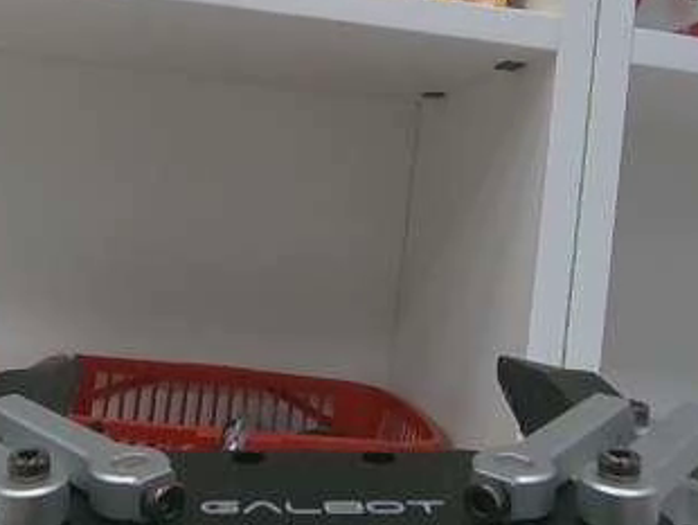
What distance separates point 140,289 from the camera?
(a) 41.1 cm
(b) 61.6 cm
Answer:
b
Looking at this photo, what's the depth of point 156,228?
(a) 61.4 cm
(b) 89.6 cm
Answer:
a
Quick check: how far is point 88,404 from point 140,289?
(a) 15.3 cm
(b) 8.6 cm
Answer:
b
